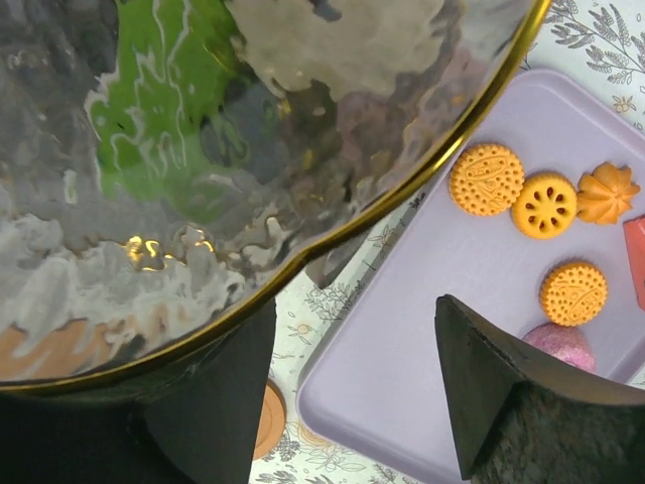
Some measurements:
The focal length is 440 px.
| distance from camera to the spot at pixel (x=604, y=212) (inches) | 11.1 |
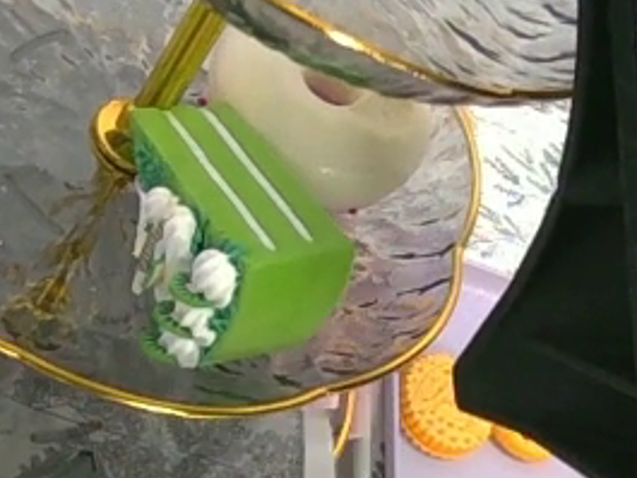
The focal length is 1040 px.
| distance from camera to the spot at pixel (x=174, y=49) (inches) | 10.6 |
